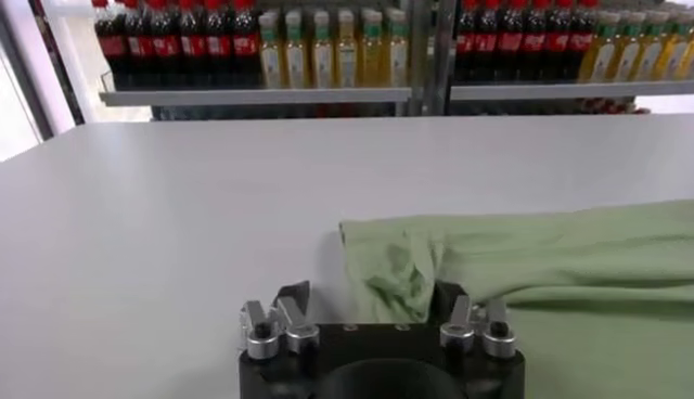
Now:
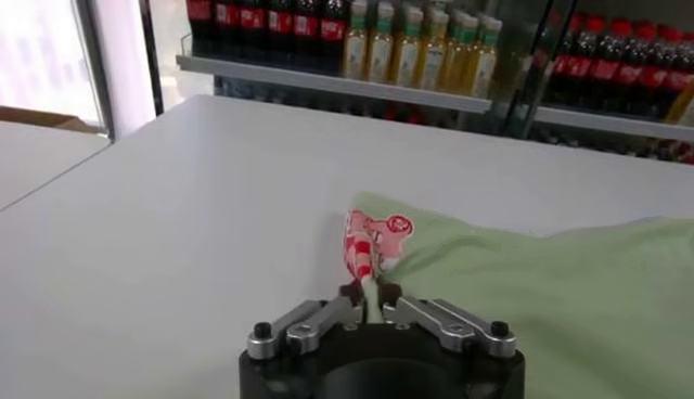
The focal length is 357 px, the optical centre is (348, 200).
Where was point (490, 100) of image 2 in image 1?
[410, 87]
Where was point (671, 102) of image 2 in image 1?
[579, 63]
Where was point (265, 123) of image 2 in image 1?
[144, 140]
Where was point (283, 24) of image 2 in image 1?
[197, 47]
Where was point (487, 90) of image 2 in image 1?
[405, 78]
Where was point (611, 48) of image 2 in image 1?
[511, 21]
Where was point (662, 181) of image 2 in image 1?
[526, 133]
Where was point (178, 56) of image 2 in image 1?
[101, 94]
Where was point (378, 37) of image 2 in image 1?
[291, 45]
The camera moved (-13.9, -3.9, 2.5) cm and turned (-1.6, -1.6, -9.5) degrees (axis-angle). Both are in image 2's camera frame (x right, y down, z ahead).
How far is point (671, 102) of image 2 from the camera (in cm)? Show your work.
Same point in image 1: (579, 63)
Lens distortion: small
With the camera's turn undone = (579, 63) rotated by (1.6, 1.6, 9.5) degrees = (617, 91)
Parallax in x = 617 - 671 = -54 px
Pixels from centre = 617 - 348 = 269 px
Depth = (focal length * move right - pixels from centre * move ahead) / parallax = (357 * (-13.9) - 269 * 2.5) / (-54) = (-4962.3 - 672.5) / (-54) = -5634.8 / (-54) = 104.3 cm
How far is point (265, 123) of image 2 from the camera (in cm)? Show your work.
Same point in image 1: (144, 140)
Lens distortion: small
With the camera's turn undone = (144, 140) rotated by (1.6, 1.6, 9.5) degrees = (169, 99)
Parallax in x = 169 - 265 = -96 px
Pixels from centre = 169 - 348 = -179 px
Depth = (focal length * move right - pixels from centre * move ahead) / parallax = (357 * (-13.9) - (-179) * 2.5) / (-96) = (-4962.3 - (-447.5)) / (-96) = -4514.8 / (-96) = 47.0 cm
